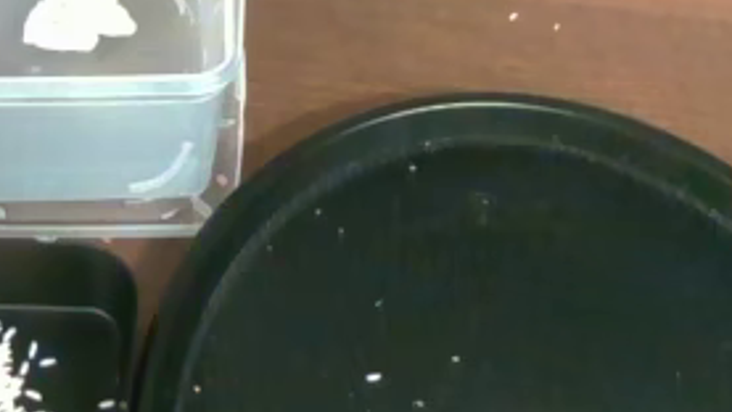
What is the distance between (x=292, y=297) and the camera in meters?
0.39

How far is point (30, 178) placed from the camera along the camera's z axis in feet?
1.24

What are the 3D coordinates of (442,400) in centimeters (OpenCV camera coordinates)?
(3.3, 8.6, 37.9)

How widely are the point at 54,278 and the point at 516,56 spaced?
0.29m

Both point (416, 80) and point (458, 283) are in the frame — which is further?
point (416, 80)

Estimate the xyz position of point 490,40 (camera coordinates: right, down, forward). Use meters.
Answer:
(0.073, -0.097, 0.511)

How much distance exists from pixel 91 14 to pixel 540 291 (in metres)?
0.27

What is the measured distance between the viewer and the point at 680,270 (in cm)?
43.9

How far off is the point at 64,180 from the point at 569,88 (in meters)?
0.29

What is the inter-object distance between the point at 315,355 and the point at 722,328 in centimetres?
20.2

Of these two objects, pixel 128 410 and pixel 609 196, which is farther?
pixel 609 196

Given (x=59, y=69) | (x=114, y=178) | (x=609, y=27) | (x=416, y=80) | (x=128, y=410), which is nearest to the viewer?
(x=128, y=410)

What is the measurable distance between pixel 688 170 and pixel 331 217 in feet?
0.63

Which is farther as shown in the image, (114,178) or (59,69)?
(59,69)

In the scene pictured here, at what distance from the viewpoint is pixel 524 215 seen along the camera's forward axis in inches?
17.32

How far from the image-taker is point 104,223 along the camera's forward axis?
397 mm

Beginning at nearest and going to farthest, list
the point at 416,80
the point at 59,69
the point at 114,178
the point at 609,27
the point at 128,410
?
1. the point at 128,410
2. the point at 114,178
3. the point at 59,69
4. the point at 416,80
5. the point at 609,27

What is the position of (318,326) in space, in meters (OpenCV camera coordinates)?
(-0.022, 0.054, 0.386)

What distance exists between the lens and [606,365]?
40.2 cm

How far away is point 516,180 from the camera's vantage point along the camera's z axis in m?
0.45

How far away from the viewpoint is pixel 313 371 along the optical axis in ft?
1.23

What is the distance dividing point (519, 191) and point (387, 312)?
4.05 inches

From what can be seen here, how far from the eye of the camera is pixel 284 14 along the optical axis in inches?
19.50
